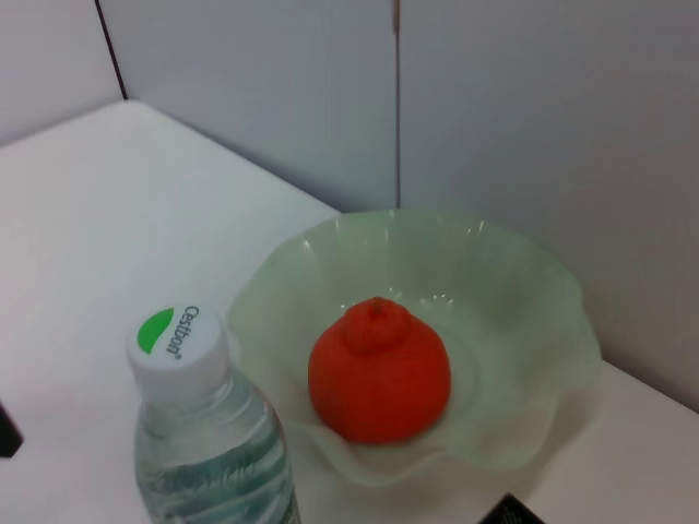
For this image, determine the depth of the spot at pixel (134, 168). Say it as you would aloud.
sixty-six centimetres
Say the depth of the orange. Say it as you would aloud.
thirty-seven centimetres
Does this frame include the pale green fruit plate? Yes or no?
yes
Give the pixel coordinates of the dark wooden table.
not in frame
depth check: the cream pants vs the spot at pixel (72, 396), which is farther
cream pants not visible
